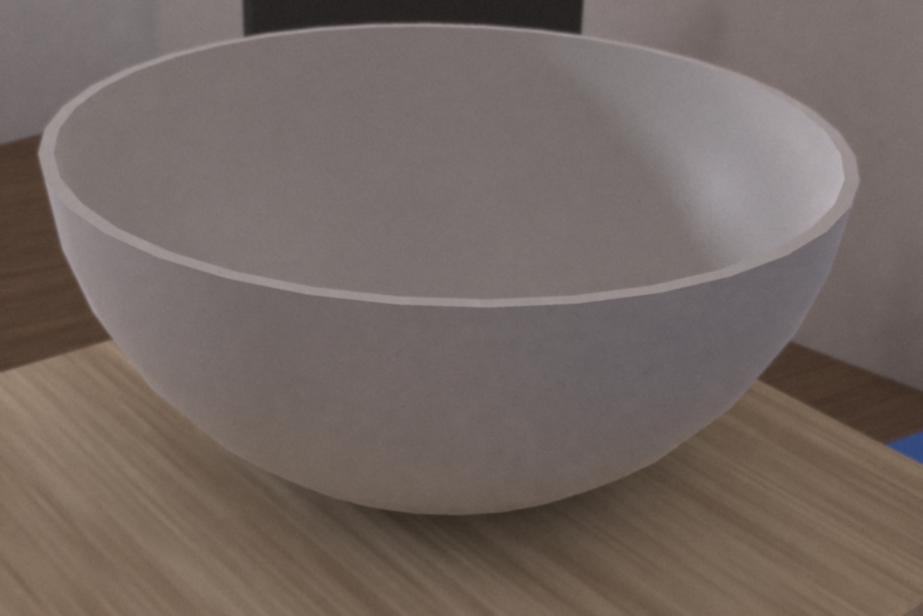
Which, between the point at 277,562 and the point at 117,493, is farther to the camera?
the point at 117,493

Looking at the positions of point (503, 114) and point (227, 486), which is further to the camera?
point (503, 114)

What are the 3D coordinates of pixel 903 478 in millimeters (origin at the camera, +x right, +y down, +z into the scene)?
(101, 39, 328)

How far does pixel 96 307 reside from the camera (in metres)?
0.282

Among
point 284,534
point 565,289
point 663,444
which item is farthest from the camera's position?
point 565,289

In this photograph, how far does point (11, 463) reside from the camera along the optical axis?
32.2 centimetres

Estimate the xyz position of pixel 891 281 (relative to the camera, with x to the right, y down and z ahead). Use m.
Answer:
(0.775, -0.047, 2.605)

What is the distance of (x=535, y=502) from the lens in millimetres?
289

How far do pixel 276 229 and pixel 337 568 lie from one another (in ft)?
0.376

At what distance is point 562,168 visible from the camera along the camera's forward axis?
38.8cm

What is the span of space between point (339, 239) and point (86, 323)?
2479 millimetres

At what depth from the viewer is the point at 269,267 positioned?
37.2 cm

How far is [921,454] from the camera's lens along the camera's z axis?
35.93 inches

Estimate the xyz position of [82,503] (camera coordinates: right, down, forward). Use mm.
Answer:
(-81, 42, 309)

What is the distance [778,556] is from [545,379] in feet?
0.277

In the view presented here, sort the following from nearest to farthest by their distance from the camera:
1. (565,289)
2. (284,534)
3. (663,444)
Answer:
1. (663,444)
2. (284,534)
3. (565,289)

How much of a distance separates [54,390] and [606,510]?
0.138 meters

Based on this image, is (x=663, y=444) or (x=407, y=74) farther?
(x=407, y=74)

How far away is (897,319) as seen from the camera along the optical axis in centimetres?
262.2

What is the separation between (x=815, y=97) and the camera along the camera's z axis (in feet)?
8.504

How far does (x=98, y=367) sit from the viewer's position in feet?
1.190

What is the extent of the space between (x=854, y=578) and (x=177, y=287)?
0.487 ft

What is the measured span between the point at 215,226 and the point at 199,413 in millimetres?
97
